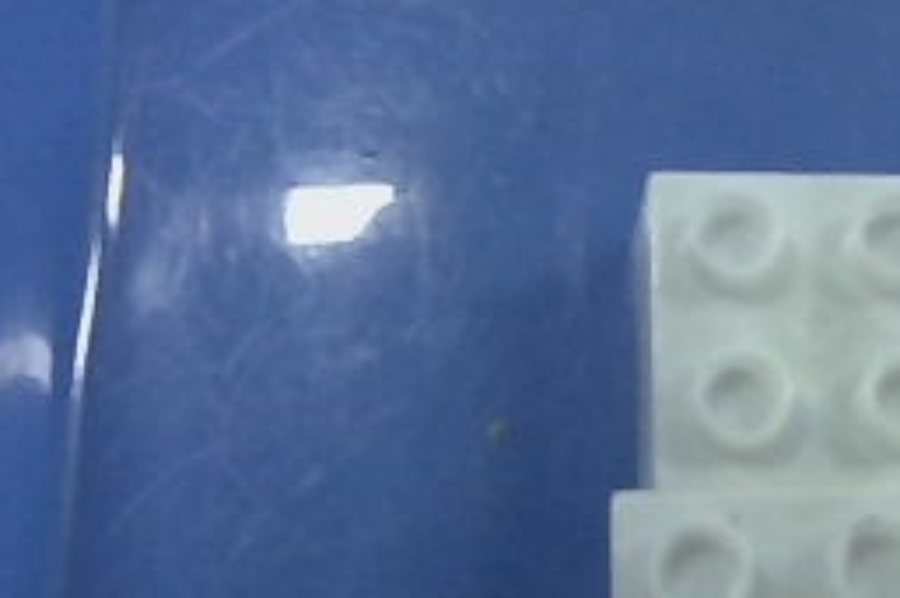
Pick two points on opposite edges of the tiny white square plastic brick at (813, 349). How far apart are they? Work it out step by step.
Actual span ≈ 3.1 cm
Edges: (812, 482), (816, 174)
Span in the image = √((816 - 812)² + (482 - 174)²) = 308 px
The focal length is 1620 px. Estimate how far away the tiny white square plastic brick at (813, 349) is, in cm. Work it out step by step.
Depth = focal length · actual span / span in the image = 1620 · 3.1 / 308 = 16.3 cm
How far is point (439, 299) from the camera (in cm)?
17.5
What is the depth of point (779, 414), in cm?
15.2
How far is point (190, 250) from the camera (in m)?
0.175
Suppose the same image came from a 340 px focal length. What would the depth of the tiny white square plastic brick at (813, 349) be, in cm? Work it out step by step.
Depth = focal length · actual span / span in the image = 340 · 3.1 / 308 = 3.4 cm
